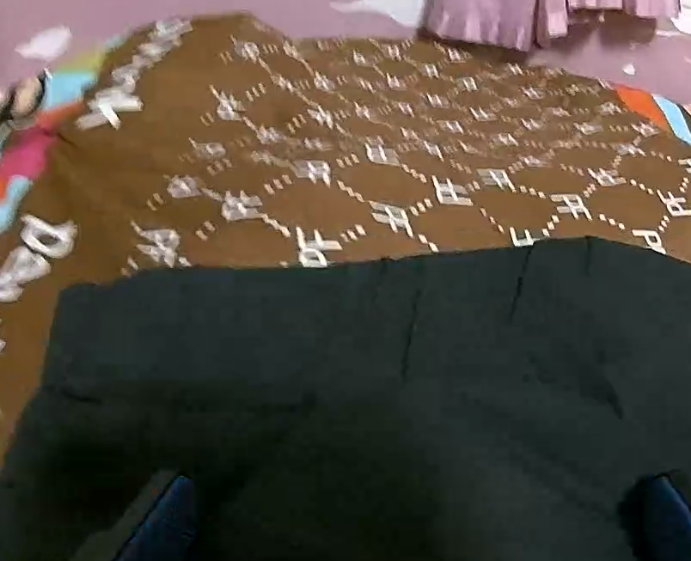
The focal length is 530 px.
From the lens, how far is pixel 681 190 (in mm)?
462

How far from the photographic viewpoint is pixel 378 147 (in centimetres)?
50.0

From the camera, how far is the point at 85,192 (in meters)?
0.50

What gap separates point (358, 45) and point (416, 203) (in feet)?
1.80

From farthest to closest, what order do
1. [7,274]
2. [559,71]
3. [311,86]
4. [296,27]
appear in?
[296,27]
[559,71]
[311,86]
[7,274]

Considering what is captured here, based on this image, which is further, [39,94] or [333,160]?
[39,94]

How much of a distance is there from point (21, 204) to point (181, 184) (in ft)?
0.69

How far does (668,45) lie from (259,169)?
1.08 meters

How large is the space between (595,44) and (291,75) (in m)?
0.75

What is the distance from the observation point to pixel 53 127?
0.62 metres

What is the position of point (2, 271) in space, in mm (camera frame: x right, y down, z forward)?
(-310, -14, 405)

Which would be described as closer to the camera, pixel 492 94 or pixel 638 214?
pixel 638 214

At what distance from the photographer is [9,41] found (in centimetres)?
96.1

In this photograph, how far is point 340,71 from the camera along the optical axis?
2.433 ft

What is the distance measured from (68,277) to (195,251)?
0.400 feet

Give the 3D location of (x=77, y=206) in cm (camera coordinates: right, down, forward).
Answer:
(-26.9, -7.7, 48.0)

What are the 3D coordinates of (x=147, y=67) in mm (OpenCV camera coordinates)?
(-281, -296, 662)

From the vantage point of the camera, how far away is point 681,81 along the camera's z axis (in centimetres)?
104.6

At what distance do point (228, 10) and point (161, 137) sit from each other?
0.59 m

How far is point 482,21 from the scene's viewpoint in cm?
94.1

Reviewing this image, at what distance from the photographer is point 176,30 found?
735 mm

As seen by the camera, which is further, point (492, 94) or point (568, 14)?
point (568, 14)

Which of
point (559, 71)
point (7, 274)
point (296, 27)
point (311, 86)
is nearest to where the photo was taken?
point (7, 274)
